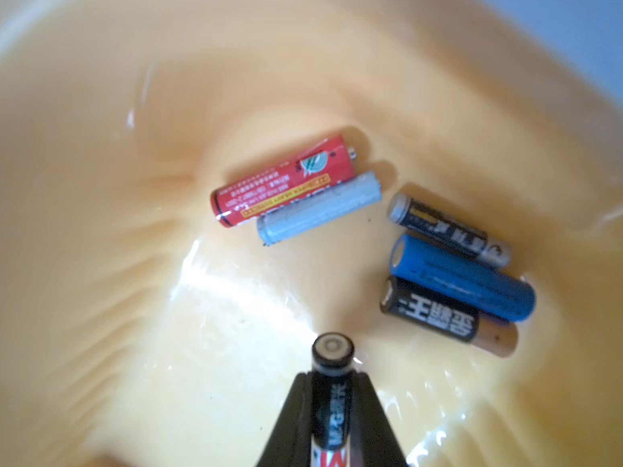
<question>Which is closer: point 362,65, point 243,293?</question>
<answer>Of point 362,65 and point 243,293, the shallower in depth is point 362,65.</answer>
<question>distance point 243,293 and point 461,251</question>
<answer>The distance separating point 243,293 and point 461,251 is roughly 82 mm.</answer>
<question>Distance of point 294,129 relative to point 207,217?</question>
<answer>The distance separating point 207,217 and point 294,129 is roughly 44 mm.</answer>
